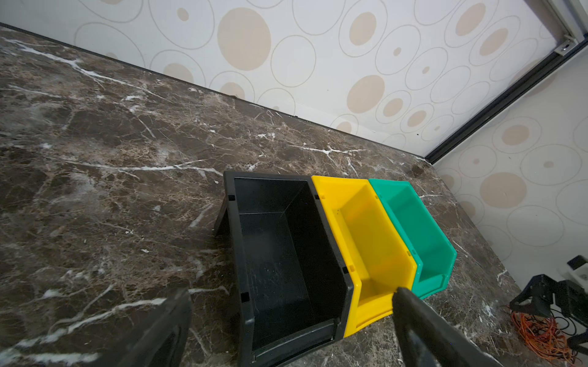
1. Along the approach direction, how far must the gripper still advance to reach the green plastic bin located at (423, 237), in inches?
about 9.1 inches
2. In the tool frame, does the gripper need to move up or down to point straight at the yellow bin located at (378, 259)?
down
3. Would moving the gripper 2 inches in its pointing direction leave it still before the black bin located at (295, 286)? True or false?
true
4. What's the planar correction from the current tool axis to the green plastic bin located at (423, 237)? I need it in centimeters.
24.6 centimeters right / 16.5 centimeters down
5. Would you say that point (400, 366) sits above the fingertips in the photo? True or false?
false
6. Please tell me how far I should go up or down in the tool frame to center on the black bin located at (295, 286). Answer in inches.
5.7 inches down
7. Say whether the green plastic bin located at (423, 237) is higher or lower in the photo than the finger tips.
higher
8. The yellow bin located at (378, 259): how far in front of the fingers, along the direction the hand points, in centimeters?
about 17.3 centimeters
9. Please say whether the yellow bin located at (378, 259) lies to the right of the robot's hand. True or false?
true
